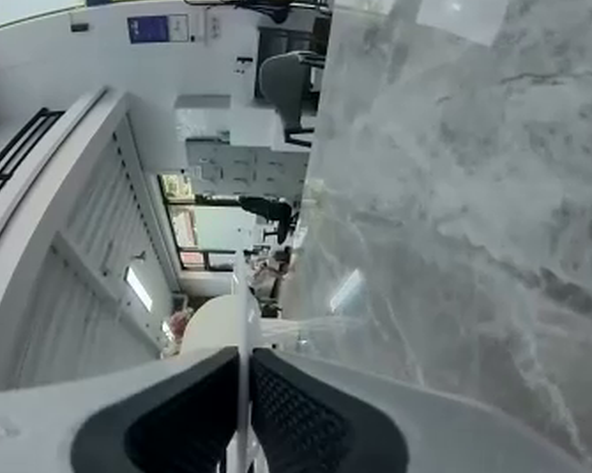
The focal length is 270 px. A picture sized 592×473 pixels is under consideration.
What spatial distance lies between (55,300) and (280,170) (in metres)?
2.992

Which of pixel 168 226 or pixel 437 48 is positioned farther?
pixel 168 226

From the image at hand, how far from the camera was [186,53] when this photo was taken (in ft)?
7.916

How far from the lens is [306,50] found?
2.458 metres

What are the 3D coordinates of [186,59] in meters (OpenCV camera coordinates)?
(-1.178, -2.015, 2.465)

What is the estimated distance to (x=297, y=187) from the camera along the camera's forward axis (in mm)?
3738

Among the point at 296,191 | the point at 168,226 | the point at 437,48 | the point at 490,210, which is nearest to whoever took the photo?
the point at 490,210

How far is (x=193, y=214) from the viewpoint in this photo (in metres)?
4.807

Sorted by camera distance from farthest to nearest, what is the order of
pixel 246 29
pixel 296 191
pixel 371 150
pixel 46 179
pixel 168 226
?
pixel 168 226 > pixel 296 191 > pixel 246 29 > pixel 46 179 > pixel 371 150

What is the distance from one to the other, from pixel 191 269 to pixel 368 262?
5632 mm

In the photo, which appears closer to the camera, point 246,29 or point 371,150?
point 371,150

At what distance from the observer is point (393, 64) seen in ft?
0.943

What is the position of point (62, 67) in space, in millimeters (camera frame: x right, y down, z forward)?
(-2765, -2068, 2111)

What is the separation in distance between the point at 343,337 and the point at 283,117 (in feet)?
4.721

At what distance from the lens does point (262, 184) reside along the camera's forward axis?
3598 mm

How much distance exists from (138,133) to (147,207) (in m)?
1.462

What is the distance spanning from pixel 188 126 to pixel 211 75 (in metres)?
0.669

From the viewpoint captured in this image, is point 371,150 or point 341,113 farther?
point 341,113

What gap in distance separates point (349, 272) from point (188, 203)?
15.539 feet

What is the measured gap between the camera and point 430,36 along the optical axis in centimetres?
21.7

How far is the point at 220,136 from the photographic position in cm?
300.3

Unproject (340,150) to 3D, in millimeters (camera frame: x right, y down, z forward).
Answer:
(82, -153, 470)

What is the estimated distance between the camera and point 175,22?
2118 millimetres
